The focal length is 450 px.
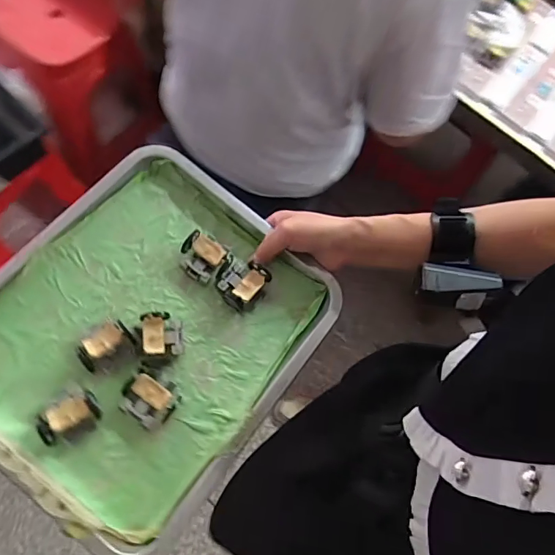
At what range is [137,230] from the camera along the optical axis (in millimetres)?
450

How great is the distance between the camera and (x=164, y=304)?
0.43 m

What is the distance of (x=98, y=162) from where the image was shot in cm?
130.5

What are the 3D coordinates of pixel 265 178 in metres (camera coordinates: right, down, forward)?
(-0.025, -0.187, 0.865)

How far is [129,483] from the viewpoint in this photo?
1.221 feet

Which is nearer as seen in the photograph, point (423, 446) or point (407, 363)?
point (423, 446)

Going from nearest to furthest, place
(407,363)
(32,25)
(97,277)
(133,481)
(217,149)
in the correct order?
(133,481)
(97,277)
(407,363)
(217,149)
(32,25)

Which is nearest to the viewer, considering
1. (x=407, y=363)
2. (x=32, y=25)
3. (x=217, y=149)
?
(x=407, y=363)

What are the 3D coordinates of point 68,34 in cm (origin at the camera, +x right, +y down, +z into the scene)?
(-54.1, -62.6, 114.2)

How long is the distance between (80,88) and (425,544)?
1.22 meters

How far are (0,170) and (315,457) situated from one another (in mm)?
806

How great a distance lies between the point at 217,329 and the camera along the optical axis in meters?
0.43

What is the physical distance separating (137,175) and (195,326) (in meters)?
0.17

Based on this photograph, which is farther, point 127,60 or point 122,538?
point 127,60

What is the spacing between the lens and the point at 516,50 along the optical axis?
896 millimetres

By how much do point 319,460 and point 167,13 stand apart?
71.8 centimetres

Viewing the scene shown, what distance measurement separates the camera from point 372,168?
4.534ft

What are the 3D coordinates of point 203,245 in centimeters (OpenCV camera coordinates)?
(-7.2, -3.1, 43.8)

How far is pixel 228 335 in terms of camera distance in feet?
1.43

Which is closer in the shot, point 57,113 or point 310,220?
point 310,220

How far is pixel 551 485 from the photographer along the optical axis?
0.690 ft

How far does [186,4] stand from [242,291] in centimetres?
54.4

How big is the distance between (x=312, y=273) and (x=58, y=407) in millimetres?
262
